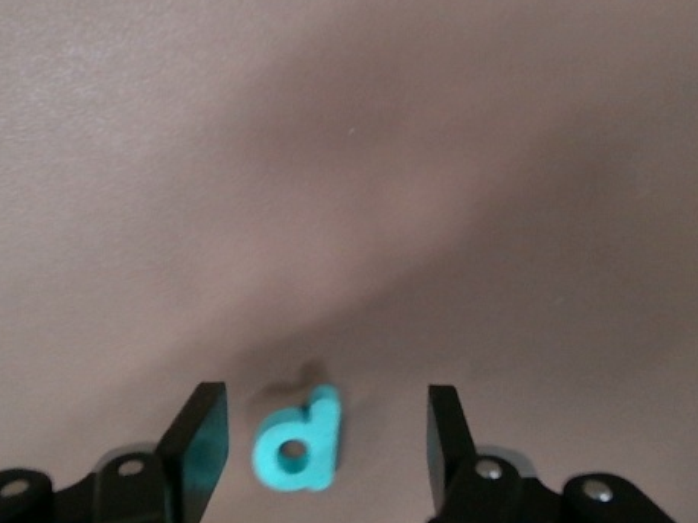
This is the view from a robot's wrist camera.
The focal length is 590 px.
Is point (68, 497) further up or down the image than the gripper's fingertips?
Down.
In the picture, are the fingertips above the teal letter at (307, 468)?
Yes.
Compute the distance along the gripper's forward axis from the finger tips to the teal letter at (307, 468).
Roughly 1.3 cm.
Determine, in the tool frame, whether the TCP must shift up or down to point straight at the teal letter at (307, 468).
Down.
